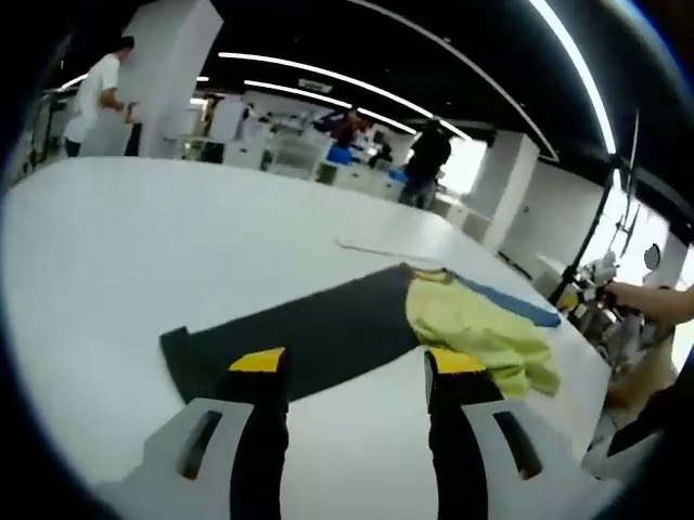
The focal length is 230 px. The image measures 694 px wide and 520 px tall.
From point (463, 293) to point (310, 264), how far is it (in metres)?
0.315

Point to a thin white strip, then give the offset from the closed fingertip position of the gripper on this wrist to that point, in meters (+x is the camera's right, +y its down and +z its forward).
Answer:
(374,247), offset (0.042, -0.067, 0.389)

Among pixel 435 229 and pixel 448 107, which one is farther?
pixel 448 107

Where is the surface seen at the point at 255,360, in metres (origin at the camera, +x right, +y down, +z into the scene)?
(-0.047, 0.049, 0.092)

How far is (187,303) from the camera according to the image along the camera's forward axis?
20.0 cm

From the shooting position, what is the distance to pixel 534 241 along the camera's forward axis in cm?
384.0

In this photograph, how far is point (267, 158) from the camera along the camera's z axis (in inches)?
77.20

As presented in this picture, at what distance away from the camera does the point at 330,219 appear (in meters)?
0.590

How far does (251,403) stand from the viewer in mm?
61

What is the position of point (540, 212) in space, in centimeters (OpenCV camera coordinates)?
(396.6, -90.7, 374.3)

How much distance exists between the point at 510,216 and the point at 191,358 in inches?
199.14

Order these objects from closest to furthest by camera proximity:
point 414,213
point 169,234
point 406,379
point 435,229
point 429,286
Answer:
1. point 406,379
2. point 169,234
3. point 429,286
4. point 435,229
5. point 414,213

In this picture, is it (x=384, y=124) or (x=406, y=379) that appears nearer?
(x=406, y=379)

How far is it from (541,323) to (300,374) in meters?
0.589

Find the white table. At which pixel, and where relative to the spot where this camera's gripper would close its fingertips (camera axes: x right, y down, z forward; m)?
(163, 238), offset (-0.311, -0.076, 0.150)

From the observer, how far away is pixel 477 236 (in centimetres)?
393.0

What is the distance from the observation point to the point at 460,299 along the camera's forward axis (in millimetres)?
414

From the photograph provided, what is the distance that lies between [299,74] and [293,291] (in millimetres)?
6455

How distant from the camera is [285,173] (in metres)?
2.070
